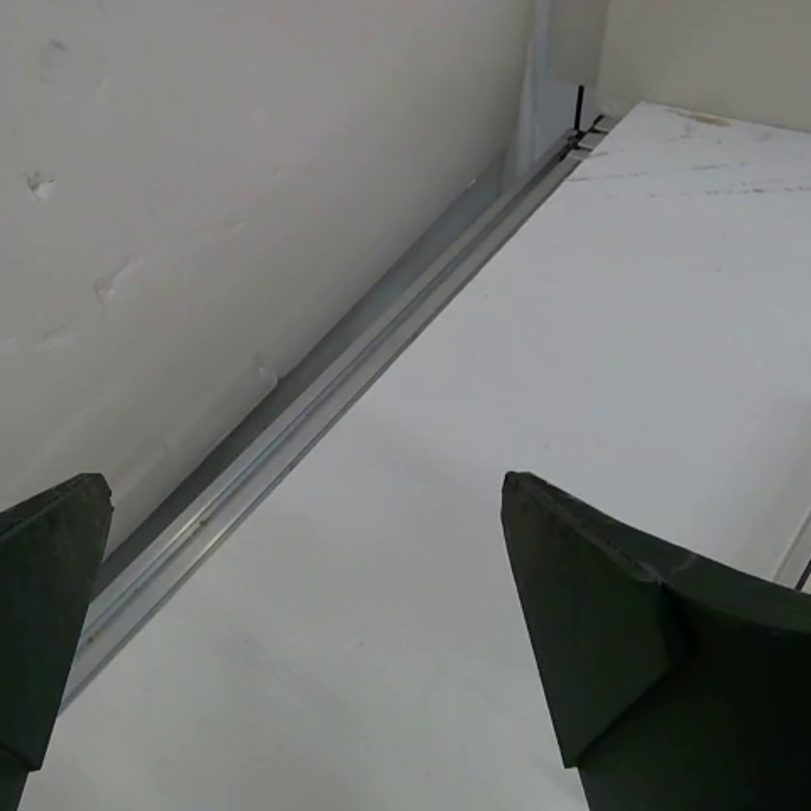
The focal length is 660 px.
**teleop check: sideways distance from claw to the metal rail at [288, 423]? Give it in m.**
left: 0.016 metres

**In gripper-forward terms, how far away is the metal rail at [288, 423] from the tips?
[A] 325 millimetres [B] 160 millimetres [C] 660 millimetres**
B

